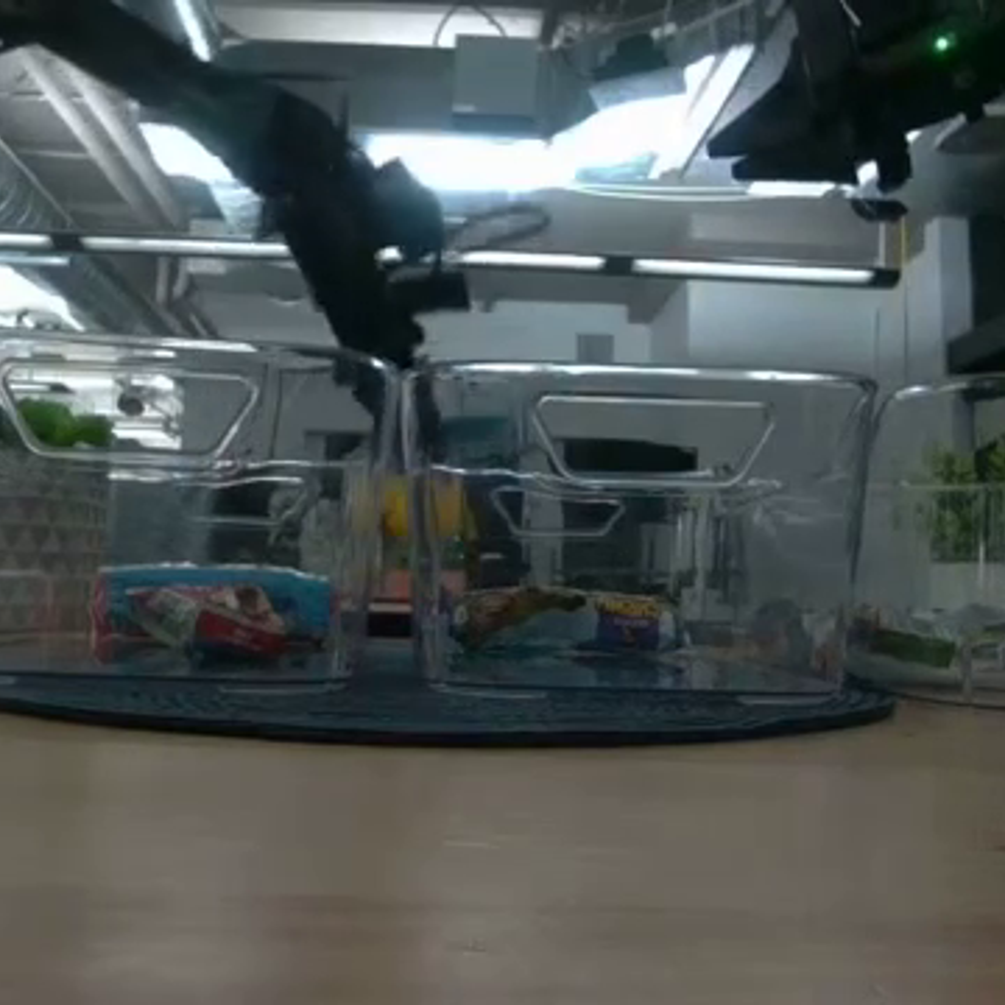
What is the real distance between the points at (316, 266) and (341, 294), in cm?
2.8
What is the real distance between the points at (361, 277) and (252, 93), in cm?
14.5
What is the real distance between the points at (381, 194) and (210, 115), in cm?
14.2
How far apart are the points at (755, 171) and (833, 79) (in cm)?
13.7
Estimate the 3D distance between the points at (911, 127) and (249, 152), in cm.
42.8
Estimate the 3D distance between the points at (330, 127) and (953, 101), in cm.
40.2
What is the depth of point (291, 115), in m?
0.646
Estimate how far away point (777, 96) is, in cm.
53.9
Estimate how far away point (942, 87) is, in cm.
50.3
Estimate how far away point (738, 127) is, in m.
0.559
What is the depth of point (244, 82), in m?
0.635
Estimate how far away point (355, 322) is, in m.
0.686
